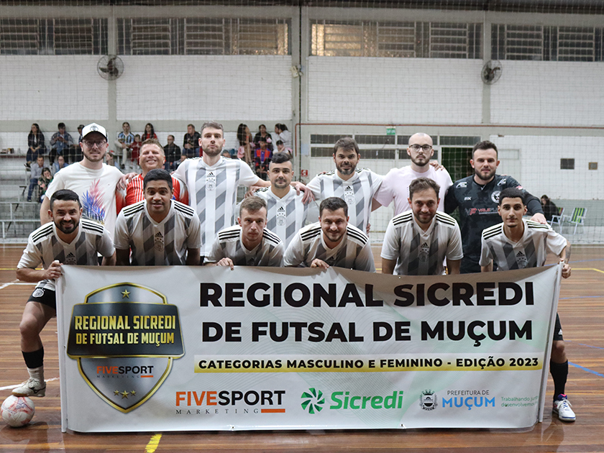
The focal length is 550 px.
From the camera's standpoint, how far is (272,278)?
3535 mm

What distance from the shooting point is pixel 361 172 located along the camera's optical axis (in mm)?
5225

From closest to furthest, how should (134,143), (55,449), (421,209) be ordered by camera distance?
1. (55,449)
2. (421,209)
3. (134,143)

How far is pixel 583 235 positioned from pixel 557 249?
51.9 ft

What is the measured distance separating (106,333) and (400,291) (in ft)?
6.15

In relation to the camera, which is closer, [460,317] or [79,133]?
[460,317]

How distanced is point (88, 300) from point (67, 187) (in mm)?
1420

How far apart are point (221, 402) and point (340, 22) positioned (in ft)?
52.9

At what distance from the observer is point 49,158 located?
650 inches

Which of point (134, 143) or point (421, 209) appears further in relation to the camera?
point (134, 143)

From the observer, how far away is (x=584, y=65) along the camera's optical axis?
18.2 meters

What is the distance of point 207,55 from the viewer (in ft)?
57.6

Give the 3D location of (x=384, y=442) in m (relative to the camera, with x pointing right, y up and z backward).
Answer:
(0.50, -1.32, -3.36)

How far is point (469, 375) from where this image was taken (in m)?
3.52

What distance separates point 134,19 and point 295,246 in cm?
1594

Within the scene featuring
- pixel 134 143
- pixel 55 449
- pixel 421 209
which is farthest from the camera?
pixel 134 143

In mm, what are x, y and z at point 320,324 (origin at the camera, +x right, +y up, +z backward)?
(117, -626, -3528)

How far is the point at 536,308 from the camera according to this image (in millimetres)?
3558

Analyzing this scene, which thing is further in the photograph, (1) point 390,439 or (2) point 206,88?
(2) point 206,88

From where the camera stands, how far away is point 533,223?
12.6ft

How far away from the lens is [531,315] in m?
3.56

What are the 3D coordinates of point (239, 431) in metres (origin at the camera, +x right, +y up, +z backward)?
(-0.39, -1.29, -3.49)

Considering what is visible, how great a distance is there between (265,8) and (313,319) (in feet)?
52.2
